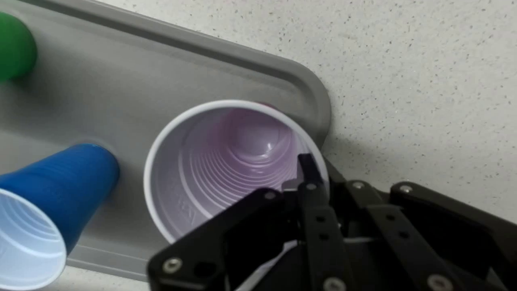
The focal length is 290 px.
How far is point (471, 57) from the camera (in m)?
0.276
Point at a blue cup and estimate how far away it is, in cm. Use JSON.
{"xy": [77, 178], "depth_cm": 25.0}
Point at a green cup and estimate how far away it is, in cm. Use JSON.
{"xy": [16, 46], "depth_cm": 24.9}
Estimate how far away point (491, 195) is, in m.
0.333
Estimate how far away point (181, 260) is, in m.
0.086
